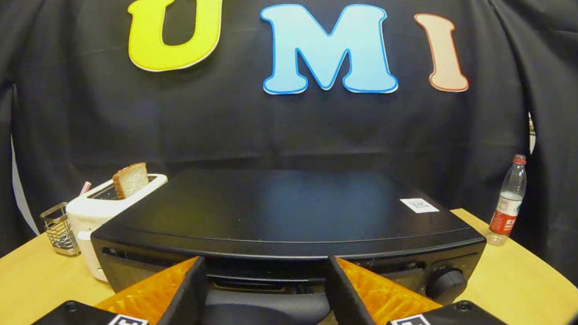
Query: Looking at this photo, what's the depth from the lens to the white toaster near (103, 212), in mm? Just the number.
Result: 251
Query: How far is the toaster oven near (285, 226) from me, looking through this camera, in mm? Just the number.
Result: 191
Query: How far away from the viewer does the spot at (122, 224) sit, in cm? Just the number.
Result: 17.5
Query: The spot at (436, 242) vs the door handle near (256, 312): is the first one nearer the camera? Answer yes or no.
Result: No
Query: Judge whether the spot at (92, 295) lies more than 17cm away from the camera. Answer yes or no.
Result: Yes
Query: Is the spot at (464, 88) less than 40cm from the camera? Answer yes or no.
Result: No
